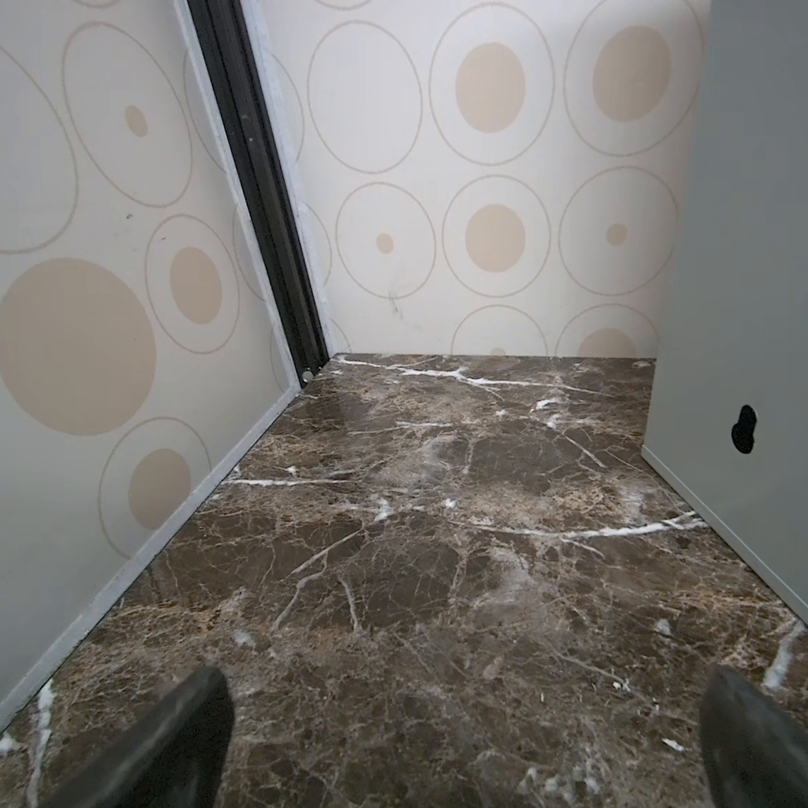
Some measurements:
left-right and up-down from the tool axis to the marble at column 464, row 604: right: 0.002 m, down: 0.100 m
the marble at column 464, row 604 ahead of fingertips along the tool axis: 0.119 m
